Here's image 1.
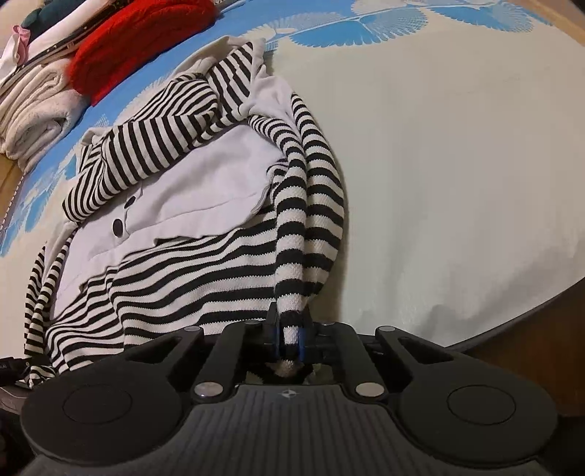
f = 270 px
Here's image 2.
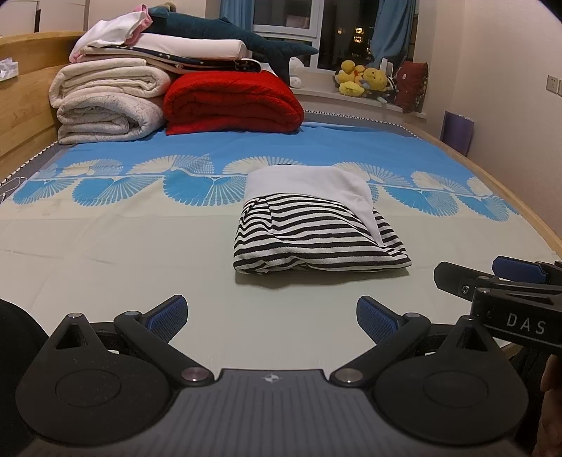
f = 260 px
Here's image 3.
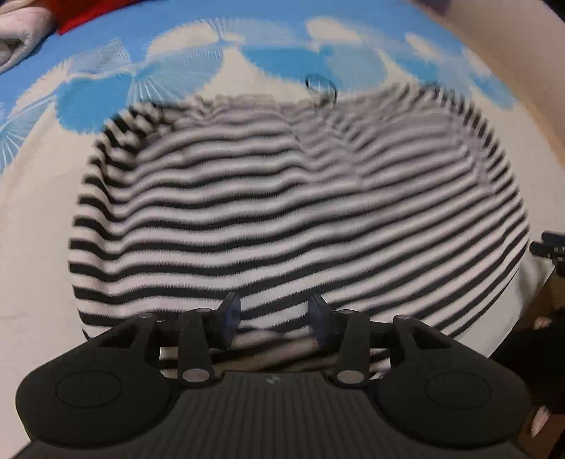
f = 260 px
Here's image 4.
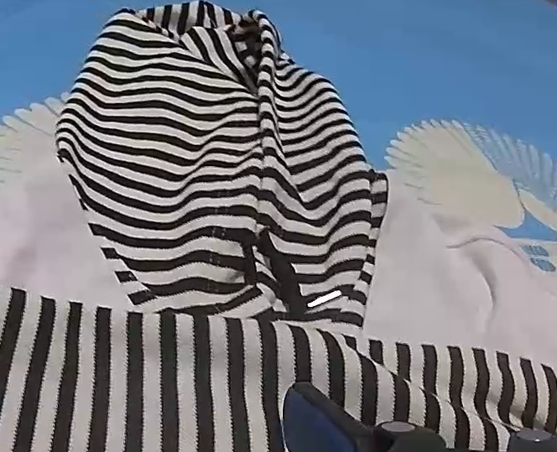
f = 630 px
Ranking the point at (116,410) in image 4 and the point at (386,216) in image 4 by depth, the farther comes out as the point at (386,216) in image 4.
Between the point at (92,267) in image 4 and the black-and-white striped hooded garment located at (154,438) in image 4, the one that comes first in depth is the black-and-white striped hooded garment located at (154,438) in image 4.
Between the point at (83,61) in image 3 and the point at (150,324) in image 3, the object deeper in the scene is the point at (83,61) in image 3.
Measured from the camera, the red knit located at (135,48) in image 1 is 629 mm away.
